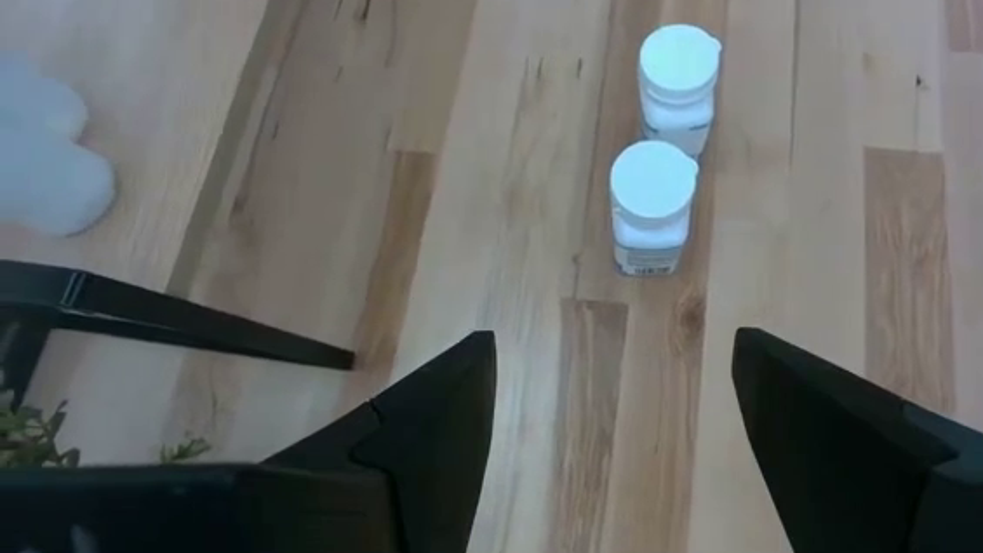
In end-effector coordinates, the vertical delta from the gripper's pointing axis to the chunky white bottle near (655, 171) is 0.5 cm up.
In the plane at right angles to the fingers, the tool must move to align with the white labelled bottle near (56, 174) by 17.6 cm to the left and 1.9 cm up.
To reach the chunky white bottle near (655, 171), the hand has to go right.
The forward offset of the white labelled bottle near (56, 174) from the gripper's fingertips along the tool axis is 8.4 cm.
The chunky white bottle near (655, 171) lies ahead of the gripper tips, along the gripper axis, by 15.6 cm.
